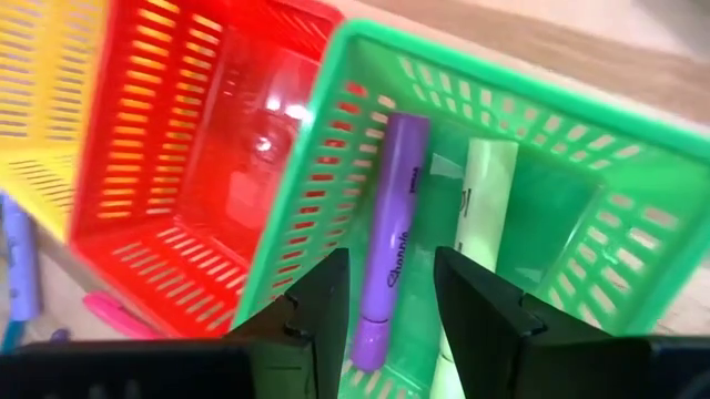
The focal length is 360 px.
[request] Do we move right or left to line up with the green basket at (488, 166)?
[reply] Right, I think.
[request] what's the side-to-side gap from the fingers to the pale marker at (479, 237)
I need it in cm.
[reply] 3.6 centimetres to the right, approximately.
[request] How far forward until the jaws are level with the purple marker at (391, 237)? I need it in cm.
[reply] Something like 4.3 centimetres.
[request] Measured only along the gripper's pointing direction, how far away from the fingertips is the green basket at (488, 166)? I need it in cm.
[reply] 3.6 centimetres in the pointing direction.
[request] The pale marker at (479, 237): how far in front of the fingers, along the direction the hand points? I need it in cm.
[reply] About 3.0 centimetres.
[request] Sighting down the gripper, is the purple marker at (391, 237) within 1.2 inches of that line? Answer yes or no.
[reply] Yes
